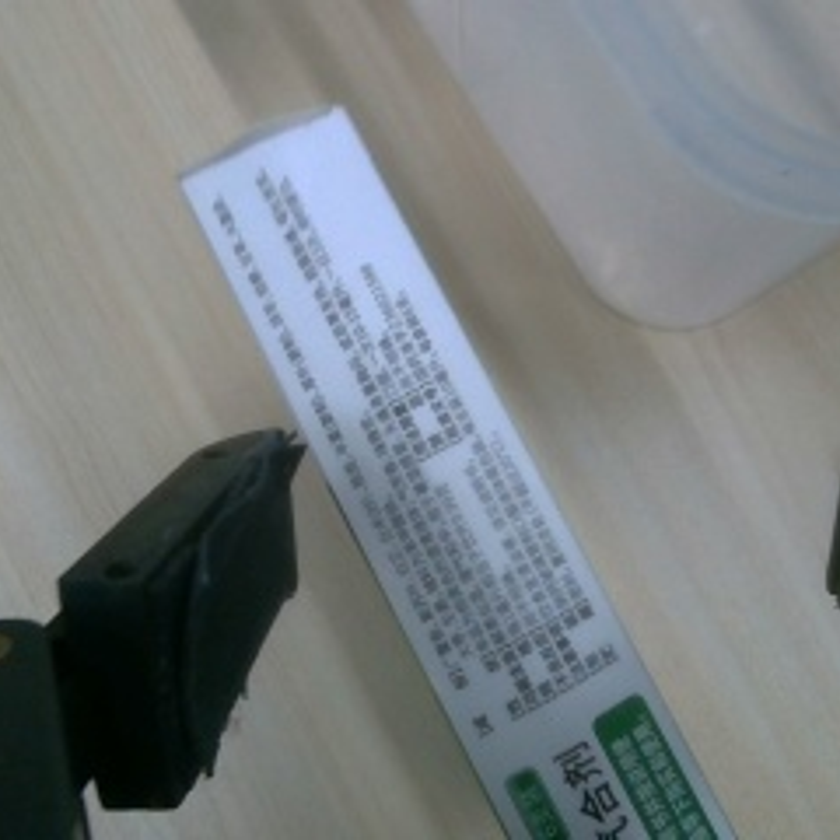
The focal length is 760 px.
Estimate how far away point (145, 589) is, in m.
0.065
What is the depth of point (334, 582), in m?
0.199
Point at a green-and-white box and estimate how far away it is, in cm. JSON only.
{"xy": [435, 509], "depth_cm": 10.9}
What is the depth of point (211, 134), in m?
0.212
